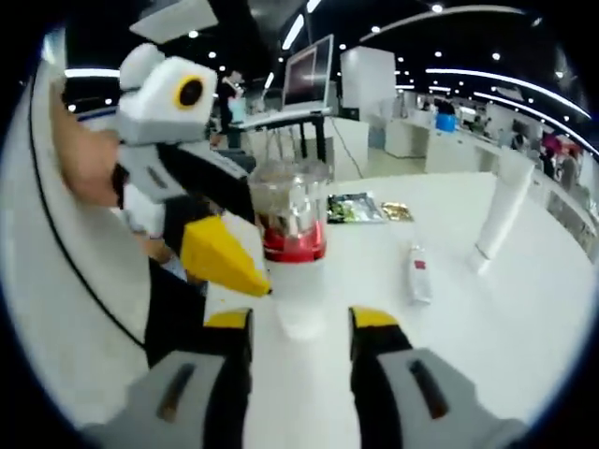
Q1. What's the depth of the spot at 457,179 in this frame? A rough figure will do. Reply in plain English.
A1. The distance from the camera to the spot at 457,179 comes out to 52 cm.

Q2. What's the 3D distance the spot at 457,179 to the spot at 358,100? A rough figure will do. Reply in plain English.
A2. Between the spot at 457,179 and the spot at 358,100, the distance is 418 cm.

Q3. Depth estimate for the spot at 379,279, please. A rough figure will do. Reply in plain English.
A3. Looking through the camera, the spot at 379,279 is about 23 cm away.

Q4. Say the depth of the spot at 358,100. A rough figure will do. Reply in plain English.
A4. From the viewpoint of this photo, the spot at 358,100 is 369 cm away.

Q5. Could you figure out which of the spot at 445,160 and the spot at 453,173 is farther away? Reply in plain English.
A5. Of the spot at 445,160 and the spot at 453,173, the camera is farther from the spot at 445,160.

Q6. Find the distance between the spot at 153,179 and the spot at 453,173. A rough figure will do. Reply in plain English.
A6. Straight-line distance, the spot at 153,179 to the spot at 453,173: 83 cm.

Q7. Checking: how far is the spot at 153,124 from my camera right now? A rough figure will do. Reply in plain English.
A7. By my estimate, the spot at 153,124 is 9 cm from the camera.

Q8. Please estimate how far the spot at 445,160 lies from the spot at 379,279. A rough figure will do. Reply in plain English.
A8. The distance from the spot at 445,160 to the spot at 379,279 is 282 cm.

